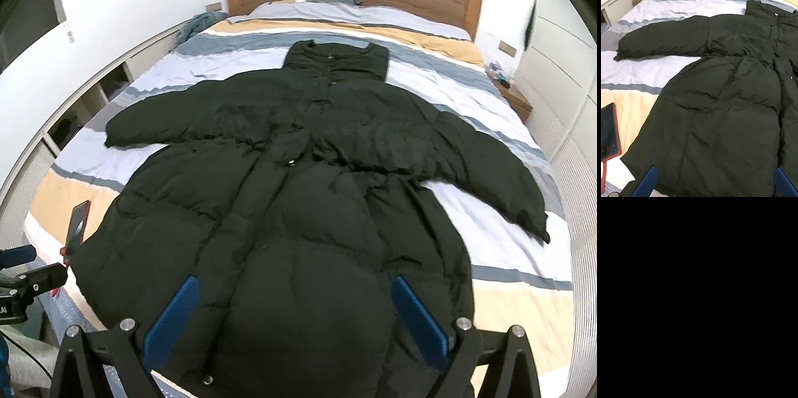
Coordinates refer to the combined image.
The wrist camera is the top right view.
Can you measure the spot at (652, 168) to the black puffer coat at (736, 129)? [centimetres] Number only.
15.1

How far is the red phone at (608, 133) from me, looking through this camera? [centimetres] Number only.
30.1

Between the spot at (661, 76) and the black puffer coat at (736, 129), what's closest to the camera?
black puffer coat at (736, 129)

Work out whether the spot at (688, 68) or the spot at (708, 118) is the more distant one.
spot at (688, 68)

